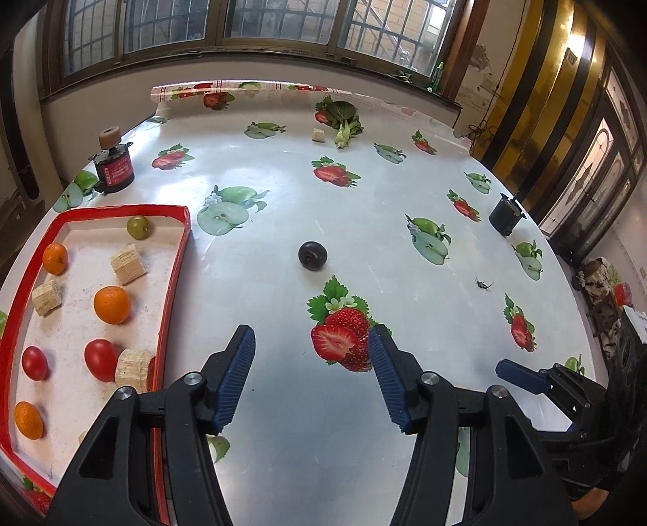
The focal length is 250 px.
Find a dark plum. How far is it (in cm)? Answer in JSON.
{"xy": [313, 256], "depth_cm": 23.2}
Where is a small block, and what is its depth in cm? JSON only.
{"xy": [318, 134], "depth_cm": 42.7}
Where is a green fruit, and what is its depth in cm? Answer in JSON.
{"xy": [138, 223], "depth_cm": 21.4}
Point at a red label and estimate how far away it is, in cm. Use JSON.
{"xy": [115, 172], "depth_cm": 24.9}
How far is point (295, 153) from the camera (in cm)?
39.2
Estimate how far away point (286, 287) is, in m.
0.228
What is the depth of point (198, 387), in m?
0.071
